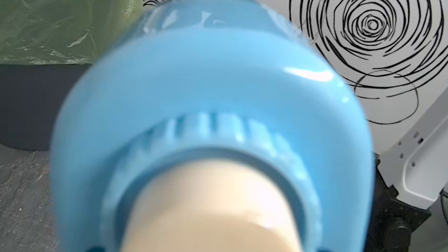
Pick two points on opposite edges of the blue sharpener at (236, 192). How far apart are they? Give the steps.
Actual span ≈ 5.8 cm
Endpoints: (52, 192), (372, 192)
Span in pixels = 372 - 52 = 320 px
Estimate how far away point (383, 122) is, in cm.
74.4
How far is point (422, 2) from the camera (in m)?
0.640
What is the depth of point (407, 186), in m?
0.430
